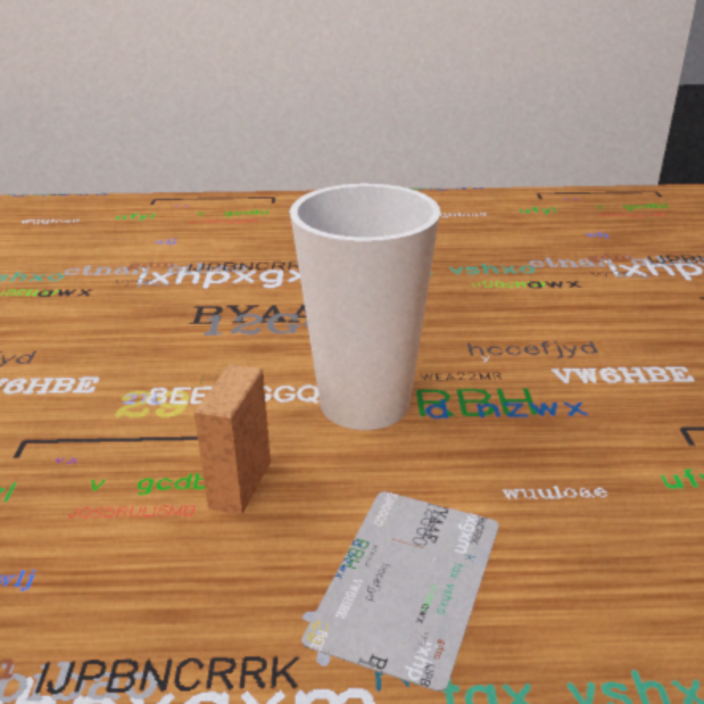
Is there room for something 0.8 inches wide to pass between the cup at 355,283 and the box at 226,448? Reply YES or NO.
YES
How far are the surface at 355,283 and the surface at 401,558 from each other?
4.6 inches
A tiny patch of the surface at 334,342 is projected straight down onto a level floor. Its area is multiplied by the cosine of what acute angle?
84°
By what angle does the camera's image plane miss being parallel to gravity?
32°
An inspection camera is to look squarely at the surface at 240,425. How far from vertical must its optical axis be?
90°
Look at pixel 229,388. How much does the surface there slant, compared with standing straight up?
90°
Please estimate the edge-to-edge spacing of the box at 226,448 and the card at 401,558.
2.0 inches
